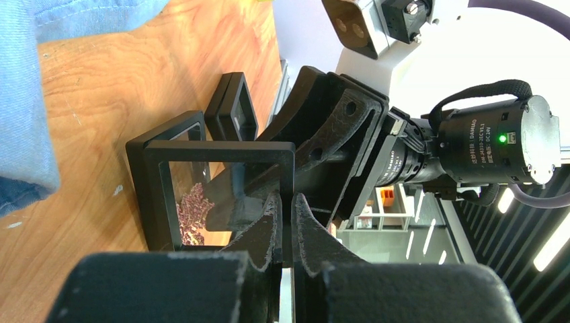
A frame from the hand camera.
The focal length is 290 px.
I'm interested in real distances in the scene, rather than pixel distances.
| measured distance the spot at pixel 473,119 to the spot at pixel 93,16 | 22.0cm |
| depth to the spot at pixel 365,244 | 423.3cm |
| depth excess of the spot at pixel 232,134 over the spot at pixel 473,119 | 4.9cm |
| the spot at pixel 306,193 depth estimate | 19.7cm |
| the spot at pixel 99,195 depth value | 12.8cm |
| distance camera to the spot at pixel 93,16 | 11.1cm |
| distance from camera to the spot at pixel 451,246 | 361.7cm |
